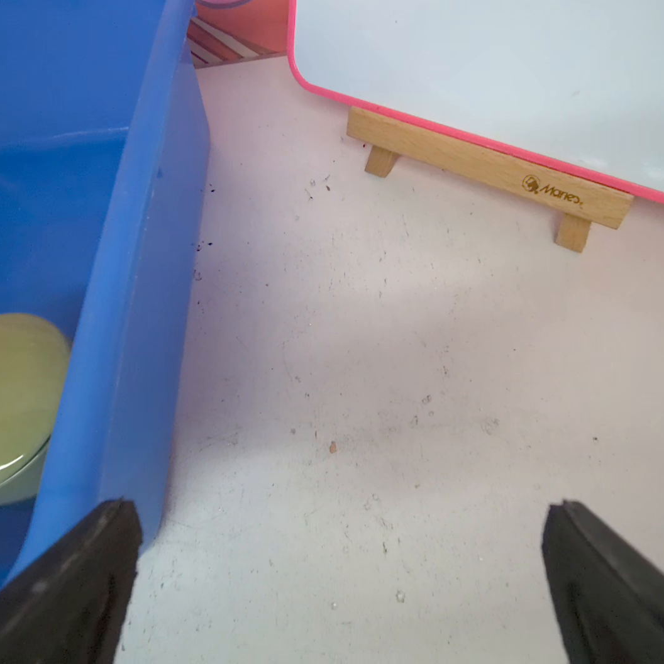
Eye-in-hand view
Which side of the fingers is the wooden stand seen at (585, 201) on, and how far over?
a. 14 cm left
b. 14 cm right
b. 14 cm right

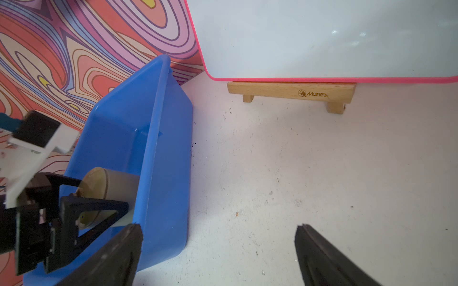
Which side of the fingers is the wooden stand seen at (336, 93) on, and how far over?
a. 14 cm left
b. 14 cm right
b. 14 cm right

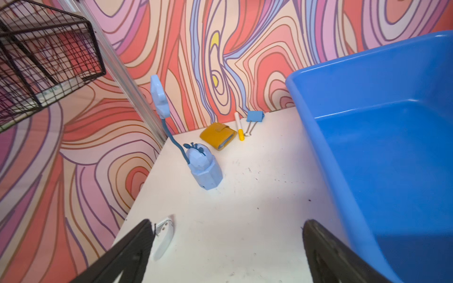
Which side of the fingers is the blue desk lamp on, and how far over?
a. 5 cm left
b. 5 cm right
a. 5 cm left

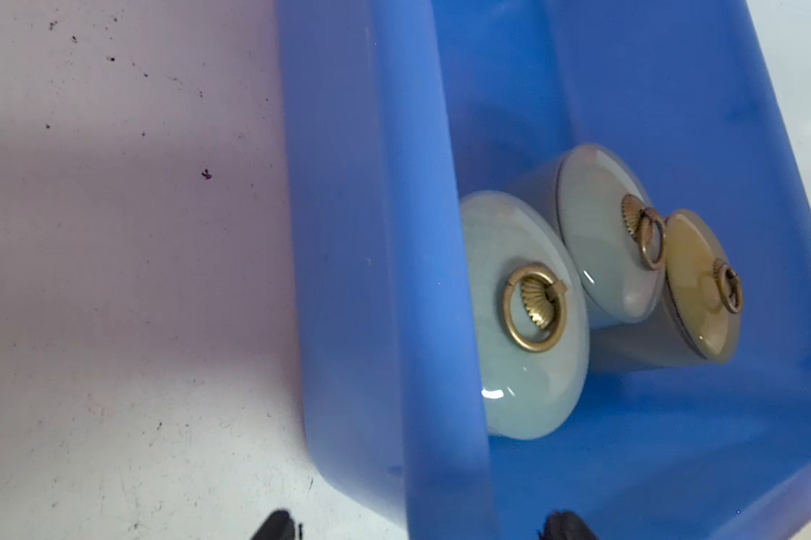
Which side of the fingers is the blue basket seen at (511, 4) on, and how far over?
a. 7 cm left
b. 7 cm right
b. 7 cm right

